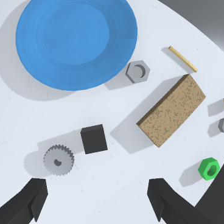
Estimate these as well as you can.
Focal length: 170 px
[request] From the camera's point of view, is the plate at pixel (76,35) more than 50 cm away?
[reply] no
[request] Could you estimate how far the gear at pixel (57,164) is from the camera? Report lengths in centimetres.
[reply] About 25.6 cm from the camera.
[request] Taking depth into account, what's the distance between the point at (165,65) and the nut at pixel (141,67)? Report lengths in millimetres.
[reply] They're about 45 mm apart.
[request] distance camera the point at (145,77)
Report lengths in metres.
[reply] 0.253 m.
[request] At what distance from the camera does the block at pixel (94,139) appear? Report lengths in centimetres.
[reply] Roughly 23.9 cm.
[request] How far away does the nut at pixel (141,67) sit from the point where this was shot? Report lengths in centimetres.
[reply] Somewhere near 25.9 cm.
